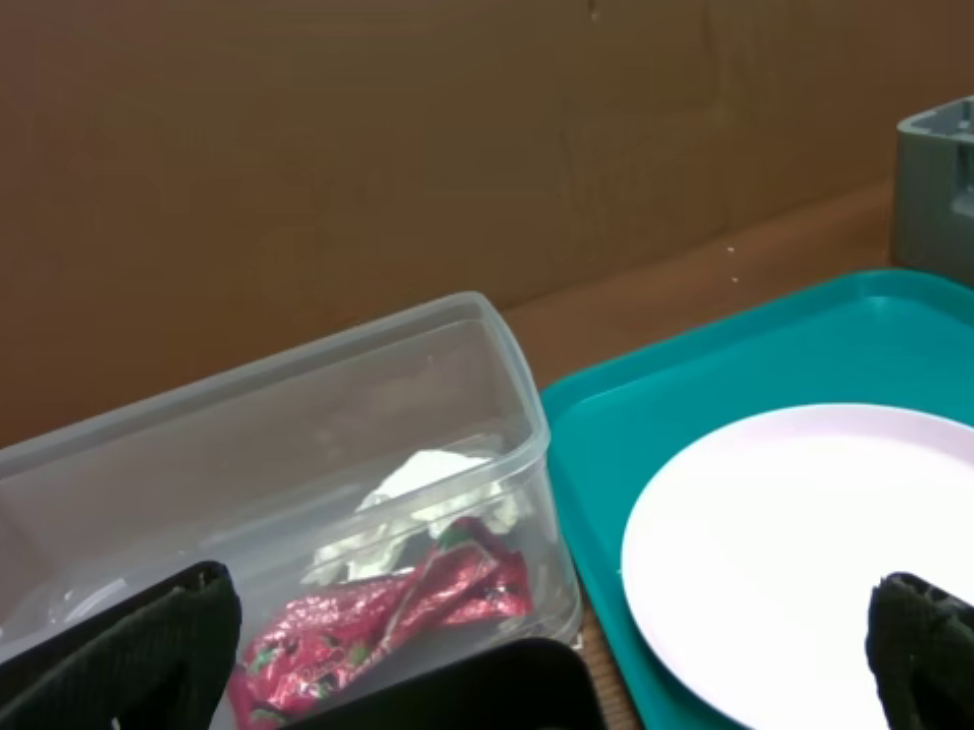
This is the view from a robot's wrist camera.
To center the red foil wrapper on the gripper's axis, what sideways and vertical motion is required (inches)? Roughly is fine. Positive means right and up. (-4, -6)
